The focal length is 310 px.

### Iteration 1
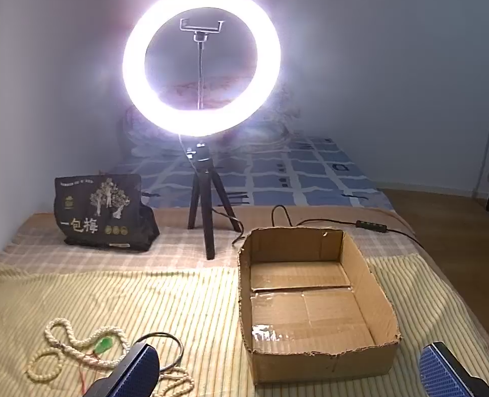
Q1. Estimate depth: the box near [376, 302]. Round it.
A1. 35 cm

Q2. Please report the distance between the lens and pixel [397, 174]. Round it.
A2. 181 cm

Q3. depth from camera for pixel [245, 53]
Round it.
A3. 49 cm


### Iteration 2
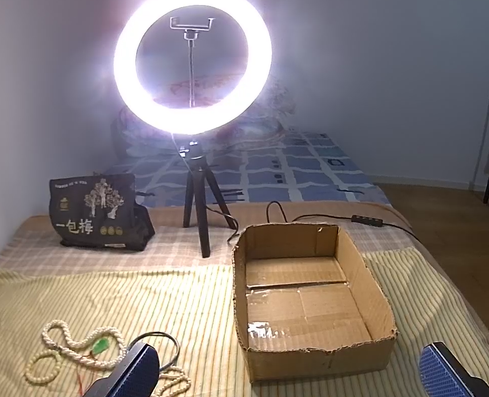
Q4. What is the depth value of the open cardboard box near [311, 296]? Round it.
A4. 42 cm

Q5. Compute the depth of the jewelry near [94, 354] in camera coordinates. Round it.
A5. 34 cm

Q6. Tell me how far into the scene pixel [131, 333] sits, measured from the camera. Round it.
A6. 37 cm

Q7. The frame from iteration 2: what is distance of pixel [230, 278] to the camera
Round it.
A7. 48 cm


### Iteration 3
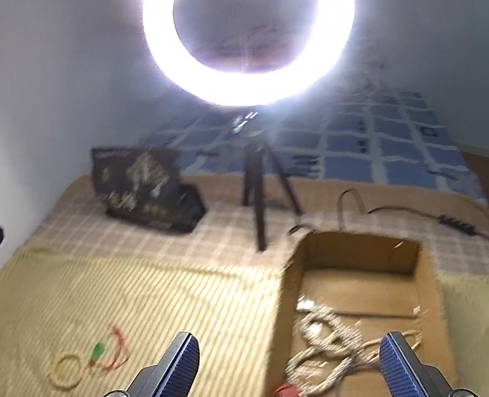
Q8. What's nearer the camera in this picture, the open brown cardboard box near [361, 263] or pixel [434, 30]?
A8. the open brown cardboard box near [361, 263]

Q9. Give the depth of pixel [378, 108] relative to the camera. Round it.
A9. 108 cm


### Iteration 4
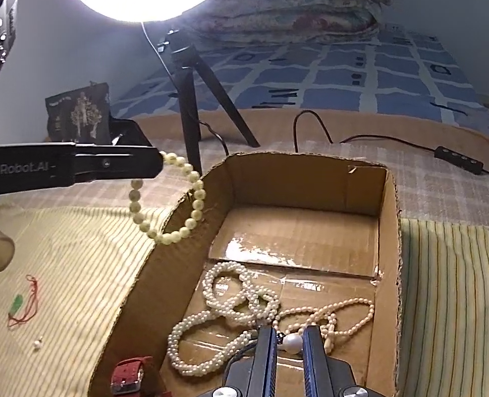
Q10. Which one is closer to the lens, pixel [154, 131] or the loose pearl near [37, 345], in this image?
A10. the loose pearl near [37, 345]

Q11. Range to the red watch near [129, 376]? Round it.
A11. 15 cm

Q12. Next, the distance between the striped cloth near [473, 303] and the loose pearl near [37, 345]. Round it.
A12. 42 cm

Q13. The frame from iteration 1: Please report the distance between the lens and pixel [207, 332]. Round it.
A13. 37 cm


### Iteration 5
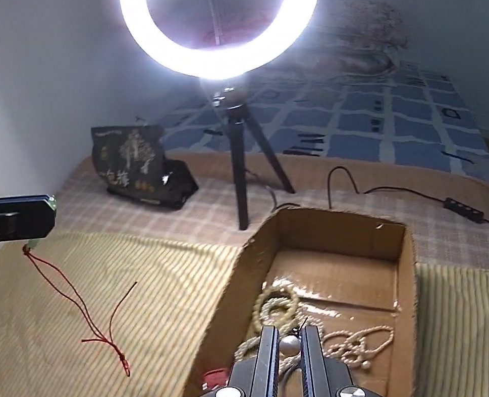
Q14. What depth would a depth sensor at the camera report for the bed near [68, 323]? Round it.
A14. 36 cm

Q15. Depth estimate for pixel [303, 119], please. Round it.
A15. 80 cm

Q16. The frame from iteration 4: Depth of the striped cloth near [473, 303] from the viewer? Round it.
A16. 19 cm

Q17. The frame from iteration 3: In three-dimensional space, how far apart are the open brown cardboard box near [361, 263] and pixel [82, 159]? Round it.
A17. 75 cm


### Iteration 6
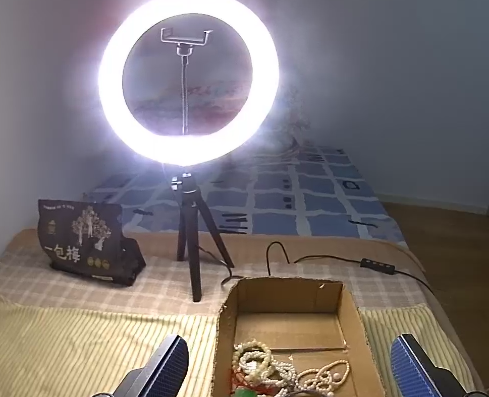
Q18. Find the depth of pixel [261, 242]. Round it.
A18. 65 cm

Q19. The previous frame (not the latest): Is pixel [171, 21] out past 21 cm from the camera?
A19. yes

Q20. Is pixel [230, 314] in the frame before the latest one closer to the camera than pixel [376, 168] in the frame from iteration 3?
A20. yes

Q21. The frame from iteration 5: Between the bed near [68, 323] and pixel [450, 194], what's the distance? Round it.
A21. 63 cm

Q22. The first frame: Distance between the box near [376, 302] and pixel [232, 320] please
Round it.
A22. 19 cm

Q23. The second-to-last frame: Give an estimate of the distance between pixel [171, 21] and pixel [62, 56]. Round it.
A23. 50 cm

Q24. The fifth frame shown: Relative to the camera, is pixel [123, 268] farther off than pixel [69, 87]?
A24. no

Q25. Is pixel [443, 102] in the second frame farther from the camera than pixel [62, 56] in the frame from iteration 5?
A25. yes

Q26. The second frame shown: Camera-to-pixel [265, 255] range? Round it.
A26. 51 cm

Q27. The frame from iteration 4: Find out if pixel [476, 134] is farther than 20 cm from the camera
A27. yes

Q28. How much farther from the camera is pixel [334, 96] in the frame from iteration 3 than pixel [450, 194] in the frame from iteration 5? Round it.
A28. 66 cm

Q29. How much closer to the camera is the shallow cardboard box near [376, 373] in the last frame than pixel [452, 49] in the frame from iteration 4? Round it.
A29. 85 cm

